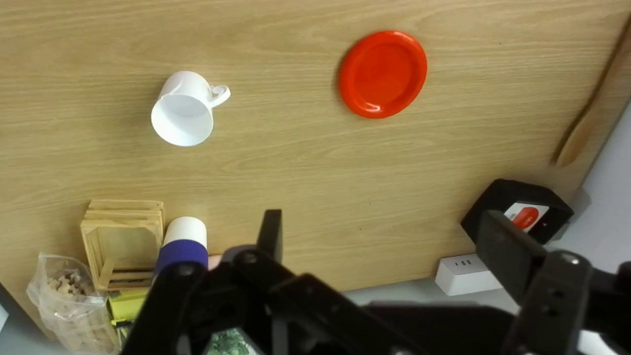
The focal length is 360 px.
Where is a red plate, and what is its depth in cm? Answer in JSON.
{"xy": [383, 74], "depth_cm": 53.5}
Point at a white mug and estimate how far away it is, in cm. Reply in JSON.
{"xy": [184, 105], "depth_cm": 44.3}
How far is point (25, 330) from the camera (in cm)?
77.8
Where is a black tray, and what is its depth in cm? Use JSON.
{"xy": [512, 191], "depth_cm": 71.1}
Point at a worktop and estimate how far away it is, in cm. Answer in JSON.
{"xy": [295, 167], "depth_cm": 61.5}
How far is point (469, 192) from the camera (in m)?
0.736
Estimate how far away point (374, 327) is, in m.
0.077
